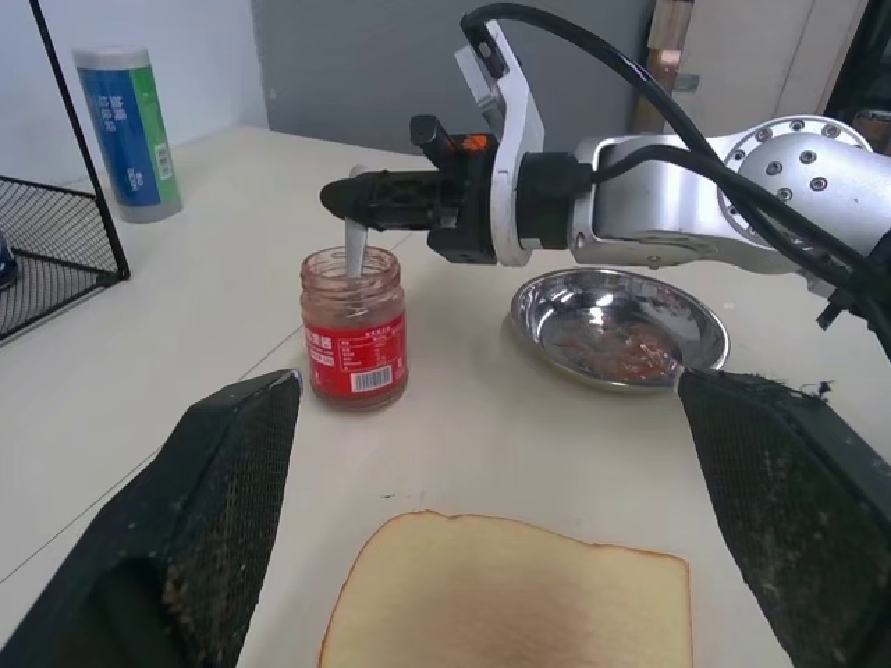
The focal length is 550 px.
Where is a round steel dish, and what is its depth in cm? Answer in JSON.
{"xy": [620, 330], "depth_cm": 38.0}
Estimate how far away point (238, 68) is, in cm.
77.1
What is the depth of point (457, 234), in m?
0.270
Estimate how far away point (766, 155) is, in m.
0.218
